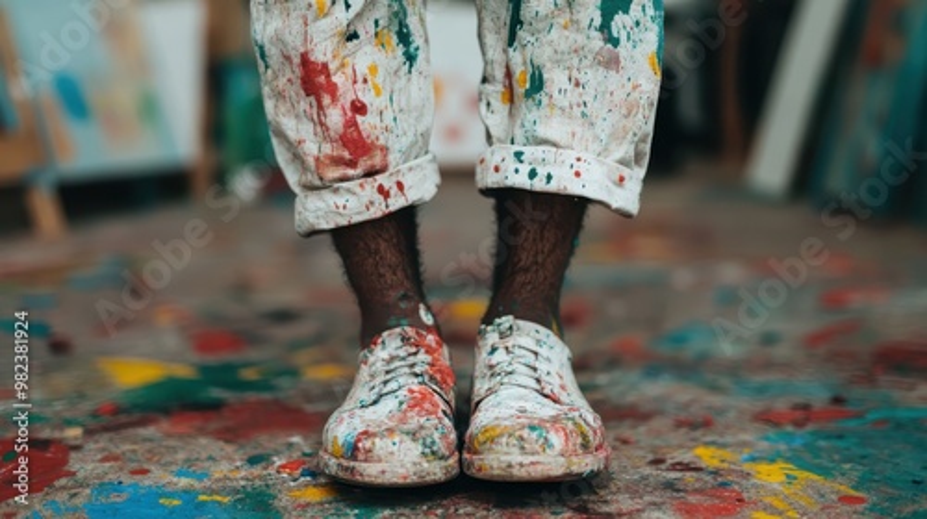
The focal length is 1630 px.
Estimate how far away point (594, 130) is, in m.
1.551
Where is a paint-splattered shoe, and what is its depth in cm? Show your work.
Pixel: (529, 410)
Opposite edges: (501, 317), (551, 481)
Span in pixels = √((551 − 501)² + (481 − 317)²) = 171 px
Physical span ≈ 15.5 cm
Distance = focal length × physical span ÷ span in pixels = 1630 × 15.5 ÷ 171 = 147.7 cm
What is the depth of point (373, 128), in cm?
155.8
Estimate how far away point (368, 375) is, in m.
1.578
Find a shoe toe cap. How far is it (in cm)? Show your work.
Pixel: (536, 436)
Opposite edges: (468, 440), (601, 434)
Span in pixels = √((601 − 468)² + (440 − 434)²) = 133 px
Physical span ≈ 11.8 cm
Distance = focal length × physical span ÷ span in pixels = 1630 × 11.8 ÷ 133 = 144.6 cm
